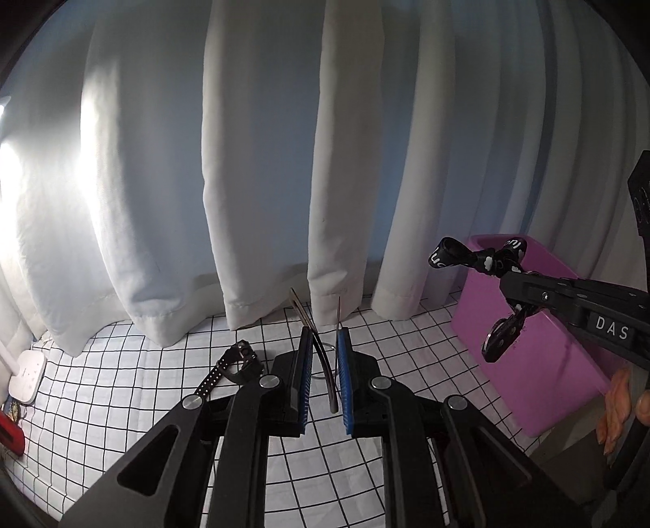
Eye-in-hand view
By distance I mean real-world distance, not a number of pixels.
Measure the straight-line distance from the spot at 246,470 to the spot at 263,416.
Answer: 2.2 centimeters
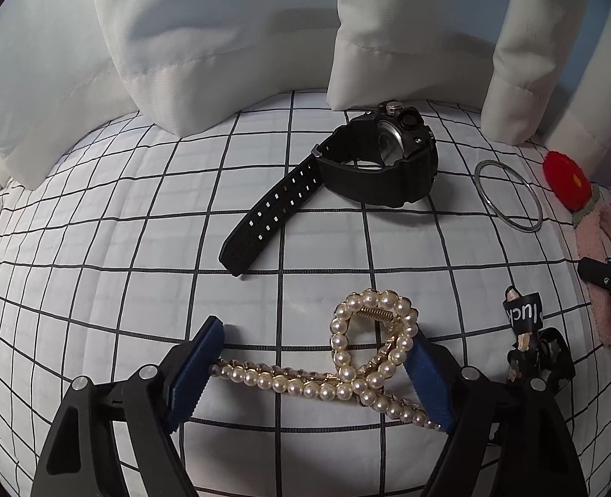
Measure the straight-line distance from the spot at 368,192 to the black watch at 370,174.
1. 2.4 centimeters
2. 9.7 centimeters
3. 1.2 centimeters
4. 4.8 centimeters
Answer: 3
